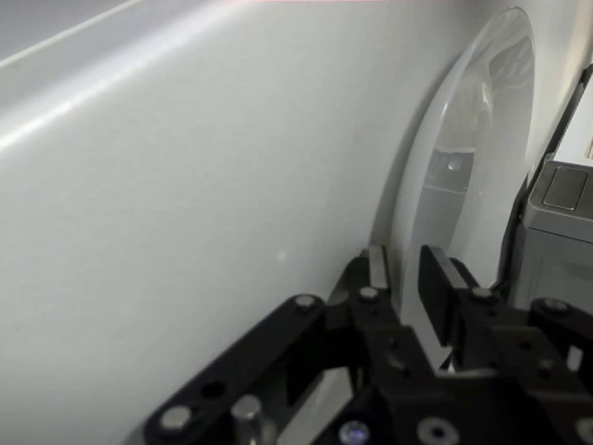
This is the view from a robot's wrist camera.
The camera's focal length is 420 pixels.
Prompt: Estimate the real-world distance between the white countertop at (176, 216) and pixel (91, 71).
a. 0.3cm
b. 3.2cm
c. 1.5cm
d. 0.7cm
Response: b. 3.2cm

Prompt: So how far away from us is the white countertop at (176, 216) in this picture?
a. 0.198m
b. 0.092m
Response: b. 0.092m

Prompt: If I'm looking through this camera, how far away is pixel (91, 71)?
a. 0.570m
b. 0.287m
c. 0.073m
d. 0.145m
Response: c. 0.073m

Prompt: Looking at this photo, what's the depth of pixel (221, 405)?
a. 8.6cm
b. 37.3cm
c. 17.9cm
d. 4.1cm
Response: a. 8.6cm

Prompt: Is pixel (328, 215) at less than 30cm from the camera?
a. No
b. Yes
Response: b. Yes

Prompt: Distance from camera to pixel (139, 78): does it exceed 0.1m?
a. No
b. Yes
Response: a. No

